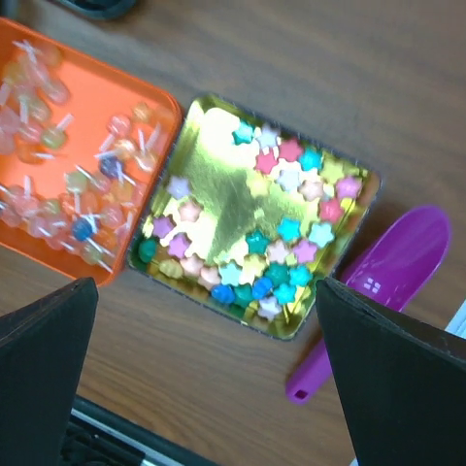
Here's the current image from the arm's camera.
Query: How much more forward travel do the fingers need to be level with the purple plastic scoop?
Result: 12.2 cm
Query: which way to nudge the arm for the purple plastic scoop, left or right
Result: right
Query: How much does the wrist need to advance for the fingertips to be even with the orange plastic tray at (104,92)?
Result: 26.0 cm
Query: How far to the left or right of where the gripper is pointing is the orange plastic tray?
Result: left by 9.9 cm
